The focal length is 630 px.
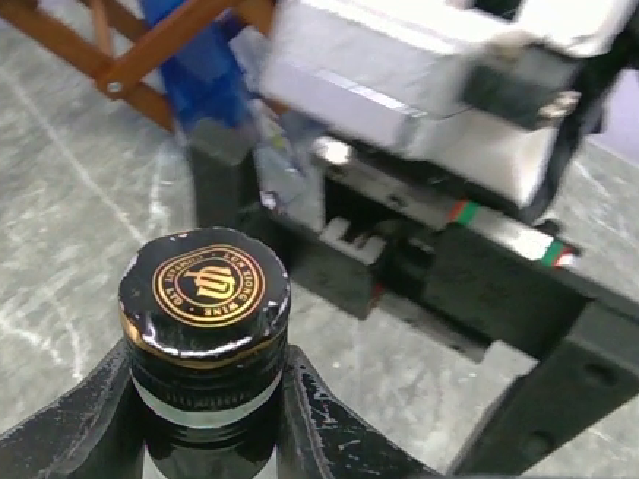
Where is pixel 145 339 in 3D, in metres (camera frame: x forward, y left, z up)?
(0.099, 0.028, -0.016)

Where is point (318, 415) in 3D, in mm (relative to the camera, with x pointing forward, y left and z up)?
(101, 0, -28)

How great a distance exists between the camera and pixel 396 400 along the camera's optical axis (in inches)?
16.44

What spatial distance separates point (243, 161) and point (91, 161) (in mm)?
357

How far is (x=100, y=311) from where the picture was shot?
1.351 feet

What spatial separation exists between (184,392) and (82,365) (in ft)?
1.022

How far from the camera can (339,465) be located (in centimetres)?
8.2

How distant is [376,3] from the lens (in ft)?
0.425

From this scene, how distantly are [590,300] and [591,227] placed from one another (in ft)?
1.455

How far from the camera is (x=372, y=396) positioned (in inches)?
16.36

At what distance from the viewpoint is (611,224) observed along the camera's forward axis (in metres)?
0.584

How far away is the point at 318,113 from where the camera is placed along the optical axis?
13.7 centimetres

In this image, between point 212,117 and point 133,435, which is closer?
point 133,435

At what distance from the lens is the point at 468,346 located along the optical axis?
0.790 ft

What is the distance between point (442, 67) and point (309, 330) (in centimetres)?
33.2

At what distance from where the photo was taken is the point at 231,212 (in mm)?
201

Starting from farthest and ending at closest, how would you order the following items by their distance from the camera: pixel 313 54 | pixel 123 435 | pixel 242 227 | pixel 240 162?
1. pixel 242 227
2. pixel 240 162
3. pixel 313 54
4. pixel 123 435

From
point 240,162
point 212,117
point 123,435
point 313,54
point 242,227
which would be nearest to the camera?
point 123,435

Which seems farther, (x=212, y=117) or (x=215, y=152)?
(x=212, y=117)

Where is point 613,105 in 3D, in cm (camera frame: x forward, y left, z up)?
(67.5, -29.0, 13.2)

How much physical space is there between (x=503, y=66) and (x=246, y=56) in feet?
1.233

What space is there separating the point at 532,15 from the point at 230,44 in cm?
36.7

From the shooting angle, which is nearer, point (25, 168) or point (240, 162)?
point (240, 162)
